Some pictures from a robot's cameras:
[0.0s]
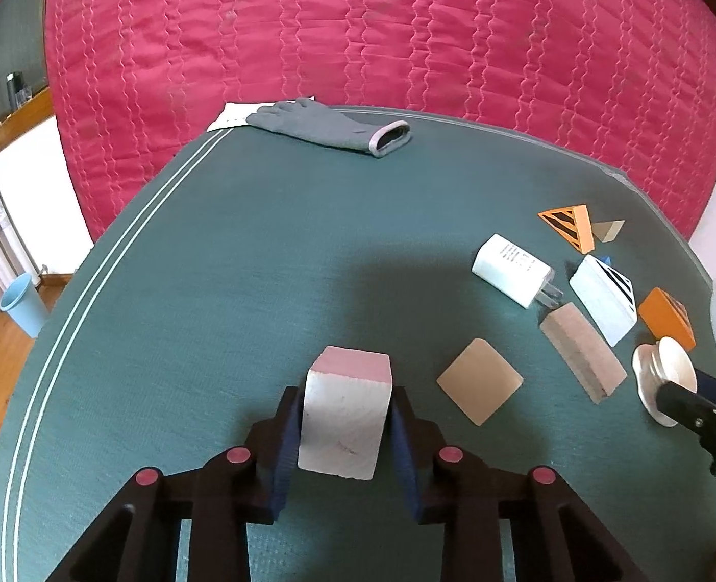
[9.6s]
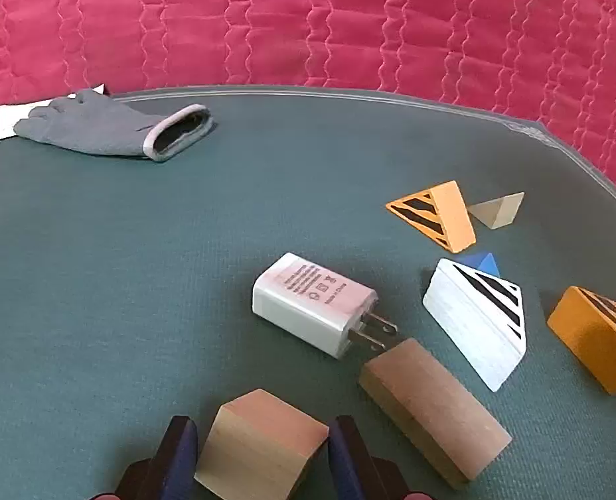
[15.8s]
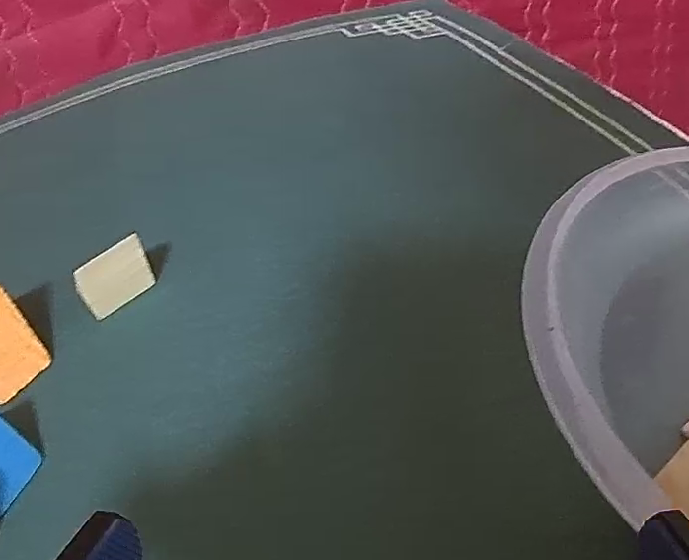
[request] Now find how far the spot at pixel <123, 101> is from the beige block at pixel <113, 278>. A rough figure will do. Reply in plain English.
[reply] About 24 cm, straight-line.
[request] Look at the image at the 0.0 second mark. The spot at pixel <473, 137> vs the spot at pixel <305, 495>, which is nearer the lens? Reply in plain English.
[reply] That would be the spot at pixel <305, 495>.
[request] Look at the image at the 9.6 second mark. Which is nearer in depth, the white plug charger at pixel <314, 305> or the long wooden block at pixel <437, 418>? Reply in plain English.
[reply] Looks like the long wooden block.
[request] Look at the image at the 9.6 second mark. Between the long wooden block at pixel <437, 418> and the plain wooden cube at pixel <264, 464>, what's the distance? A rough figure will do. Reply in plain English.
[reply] About 7 cm apart.
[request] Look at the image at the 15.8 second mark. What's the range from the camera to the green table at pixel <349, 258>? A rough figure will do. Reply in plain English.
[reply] 25 cm or so.
